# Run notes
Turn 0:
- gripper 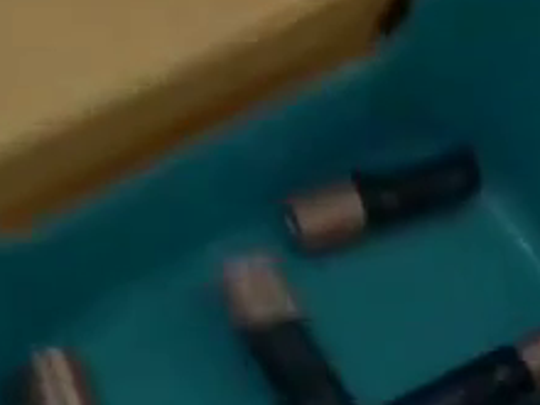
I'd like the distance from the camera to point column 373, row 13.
0.170 metres.

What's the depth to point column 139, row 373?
0.177 metres.

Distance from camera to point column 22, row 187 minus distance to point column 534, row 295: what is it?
-0.046 metres.

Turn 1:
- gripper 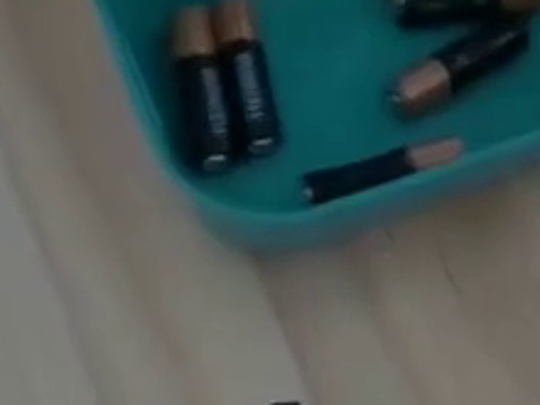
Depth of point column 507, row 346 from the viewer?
0.231 metres.

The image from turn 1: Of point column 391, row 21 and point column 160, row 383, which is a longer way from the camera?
Point column 391, row 21.

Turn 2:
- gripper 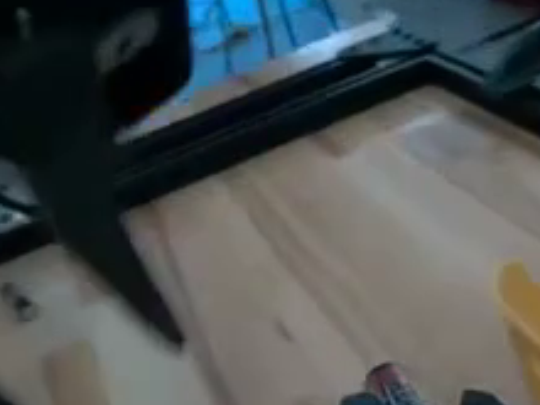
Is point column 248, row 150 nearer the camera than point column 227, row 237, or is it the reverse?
Point column 227, row 237.

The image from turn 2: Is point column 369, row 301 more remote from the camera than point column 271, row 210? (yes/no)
No.

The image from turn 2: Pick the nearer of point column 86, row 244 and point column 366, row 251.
Point column 86, row 244.

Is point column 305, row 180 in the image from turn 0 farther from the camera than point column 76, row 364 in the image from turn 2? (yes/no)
No.

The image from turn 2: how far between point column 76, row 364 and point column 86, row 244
0.248 metres.

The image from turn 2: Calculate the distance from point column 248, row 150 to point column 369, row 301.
0.216 metres.

